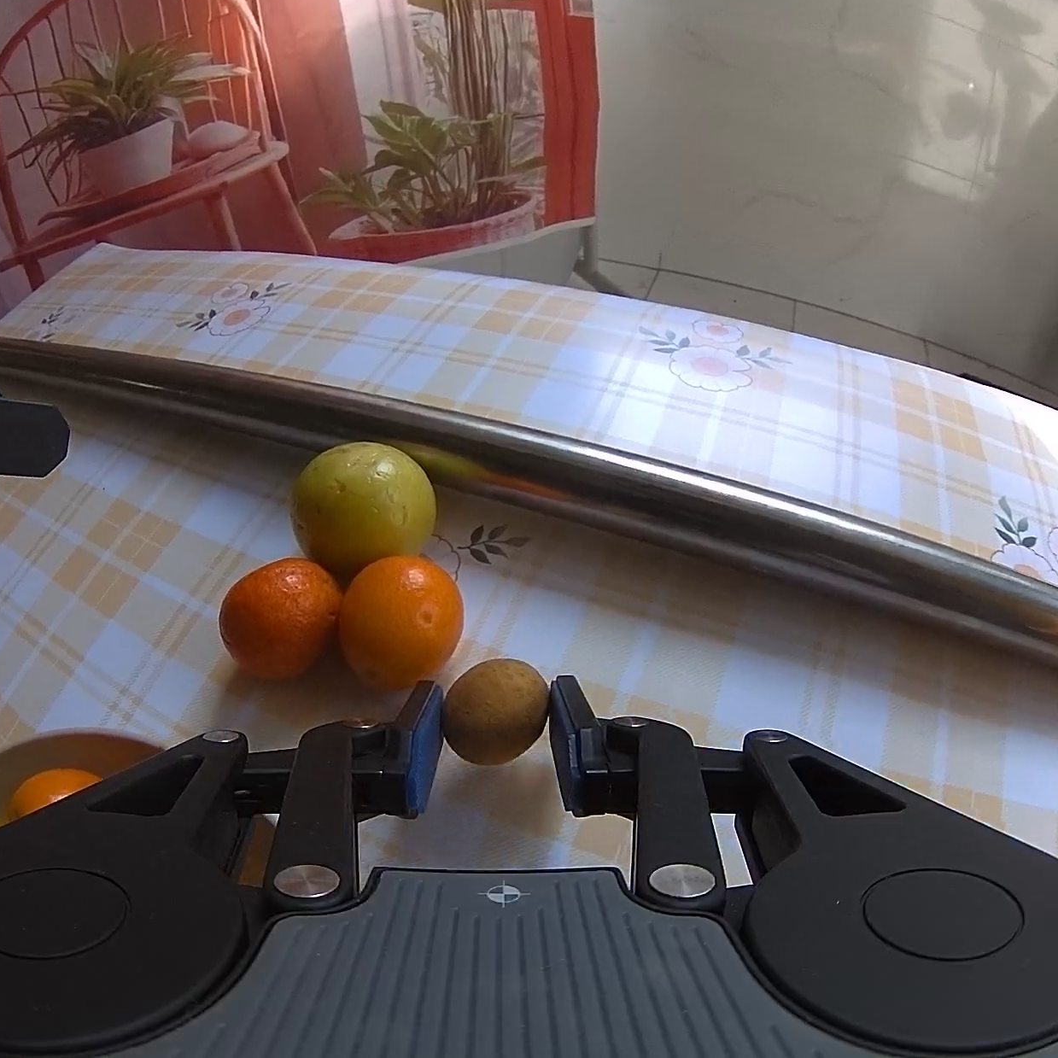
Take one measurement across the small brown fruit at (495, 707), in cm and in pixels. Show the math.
Real size: about 2.3 cm
Edge pixels: (495, 658), (495, 765)
Size in pixels = 765 - 658 = 107 px
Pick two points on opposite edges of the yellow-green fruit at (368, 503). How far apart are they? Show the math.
Real size: about 4.6 cm
Edge pixels: (295, 535), (428, 478)
Size in pixels = sqrt((428 - 295)^2 + (535 - 478)^2) = 145 px
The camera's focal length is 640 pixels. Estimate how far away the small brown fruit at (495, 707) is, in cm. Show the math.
Distance from the camera = focal length * real size / size in pixels = 640 * 2.3 / 107 = 13.8 cm
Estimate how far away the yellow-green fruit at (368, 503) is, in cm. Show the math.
Distance from the camera = focal length * real size / size in pixels = 640 * 4.6 / 145 = 20.3 cm
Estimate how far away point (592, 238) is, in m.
1.046
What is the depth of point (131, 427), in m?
0.280
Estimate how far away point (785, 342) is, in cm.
28.6
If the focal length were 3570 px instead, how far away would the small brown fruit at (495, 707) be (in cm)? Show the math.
Distance from the camera = focal length * real size / size in pixels = 3570 * 2.3 / 107 = 76.7 cm
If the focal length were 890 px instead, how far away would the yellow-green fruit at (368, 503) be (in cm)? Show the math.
Distance from the camera = focal length * real size / size in pixels = 890 * 4.6 / 145 = 28.2 cm
